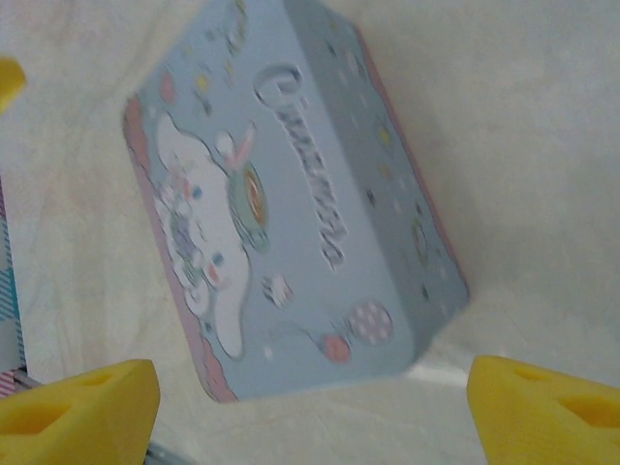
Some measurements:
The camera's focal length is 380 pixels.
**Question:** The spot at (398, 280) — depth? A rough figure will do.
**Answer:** 5 inches.

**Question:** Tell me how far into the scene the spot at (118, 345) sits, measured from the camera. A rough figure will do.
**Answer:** 16 inches.

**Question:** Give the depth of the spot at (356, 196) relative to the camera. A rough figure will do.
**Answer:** 5 inches.

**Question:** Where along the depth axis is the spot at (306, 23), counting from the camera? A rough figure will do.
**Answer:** 6 inches.

